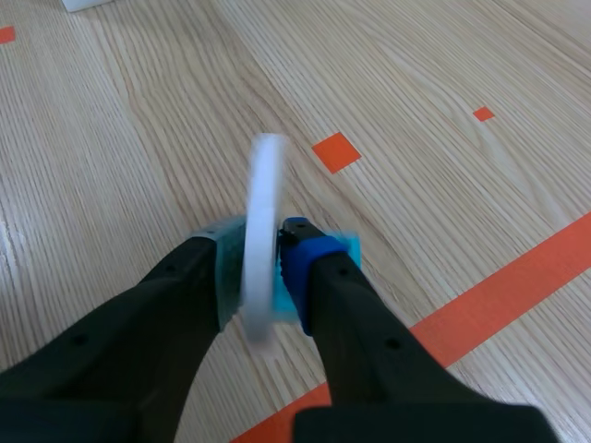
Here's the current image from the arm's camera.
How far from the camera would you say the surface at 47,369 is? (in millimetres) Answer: 57
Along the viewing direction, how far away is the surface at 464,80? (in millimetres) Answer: 216
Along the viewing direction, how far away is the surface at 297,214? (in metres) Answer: 0.17
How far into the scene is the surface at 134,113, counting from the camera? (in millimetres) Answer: 199
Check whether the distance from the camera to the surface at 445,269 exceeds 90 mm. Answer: yes
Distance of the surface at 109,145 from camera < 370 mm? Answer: yes
